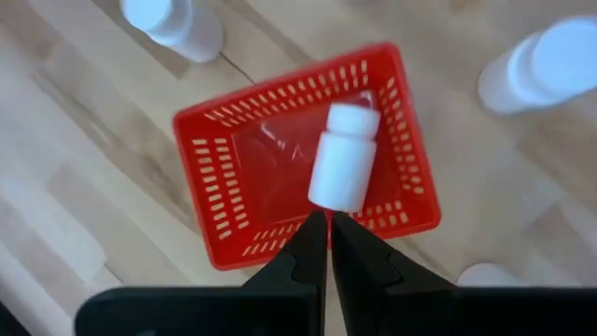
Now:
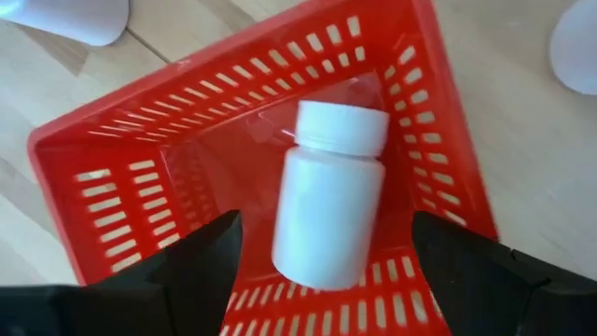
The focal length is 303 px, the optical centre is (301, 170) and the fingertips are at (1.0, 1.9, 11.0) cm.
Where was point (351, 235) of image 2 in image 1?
[357, 180]
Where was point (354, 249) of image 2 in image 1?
[358, 188]
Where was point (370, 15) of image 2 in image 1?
[377, 61]
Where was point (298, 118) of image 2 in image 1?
[330, 113]
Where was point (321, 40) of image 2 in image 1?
[346, 71]
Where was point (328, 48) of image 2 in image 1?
[349, 75]
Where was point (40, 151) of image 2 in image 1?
[179, 123]
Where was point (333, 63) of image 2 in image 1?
[349, 84]
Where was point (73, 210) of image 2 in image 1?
[192, 160]
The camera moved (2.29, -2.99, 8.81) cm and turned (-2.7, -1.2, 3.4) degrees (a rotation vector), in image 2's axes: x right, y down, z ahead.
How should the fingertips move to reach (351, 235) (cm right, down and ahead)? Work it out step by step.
Same point in image 1: (357, 180)
Lens distortion: small
Without the rotation = (357, 180) rotated by (2.7, 1.2, -3.4) degrees = (364, 162)
Shift in y = 162 - 235 = -73 px
Pixels from centre = 162 - 170 = -8 px
Depth = (focal length * move down - pixels from centre * move ahead) / shift = (303 * (-2.99) - (-8) * 8.81) / (-73) = (-905.97 - (-70.48)) / (-73) = -835.49 / (-73) = 11.4 cm
Right of the camera = (x - centre x) * depth / focal length = (351 - 301) * 11.4 / 303 = 1.9 cm
Down from the camera = (y - centre y) * depth / focal length = (235 - 170) * 11.4 / 303 = 2.4 cm
From the fingertips = (right, down, depth) - fingertips = (1.9, 2.4, 11.4) - (1.0, 1.9, 11.0) = (0.9, 0.5, 0.4) cm
Would closing now pinch that exact spot? yes
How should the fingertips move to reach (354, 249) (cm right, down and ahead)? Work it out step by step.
Same point in image 1: (358, 188)
Lens distortion: small
Without the rotation = (358, 188) rotated by (2.7, 1.2, -3.4) degrees = (365, 170)
Shift in y = 170 - 249 = -79 px
Pixels from centre = 170 - 170 = 0 px
Depth = (focal length * move down - pixels from centre * move ahead) / shift = (303 * (-2.99) - 0 * 8.81) / (-79) = (-905.97 - 0) / (-79) = -905.97 / (-79) = 11.5 cm
Right of the camera = (x - centre x) * depth / focal length = (354 - 301) * 11.5 / 303 = 2.0 cm
Down from the camera = (y - centre y) * depth / focal length = (249 - 170) * 11.5 / 303 = 3.0 cm
From the fingertips = (right, down, depth) - fingertips = (2.0, 3.0, 11.5) - (1.0, 1.9, 11.0) = (1.0, 1.1, 0.5) cm
Would closing now pinch that exact spot? maybe
